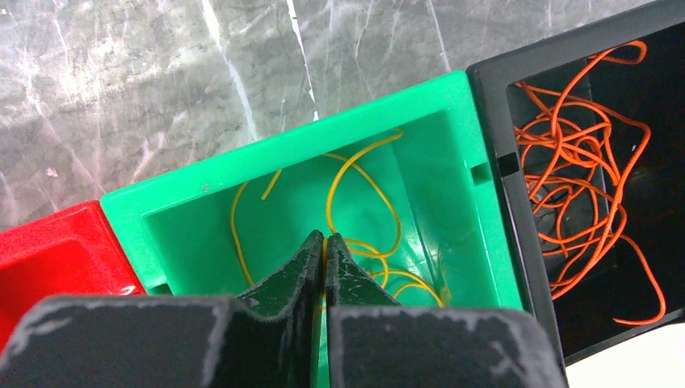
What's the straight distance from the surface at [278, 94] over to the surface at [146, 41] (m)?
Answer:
0.066
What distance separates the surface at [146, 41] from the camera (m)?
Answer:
0.165
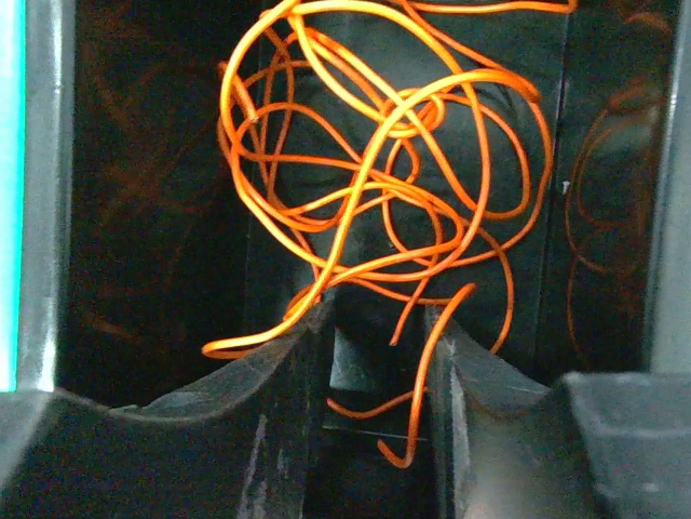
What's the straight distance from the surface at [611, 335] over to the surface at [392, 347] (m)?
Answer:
0.080
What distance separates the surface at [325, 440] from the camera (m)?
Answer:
0.159
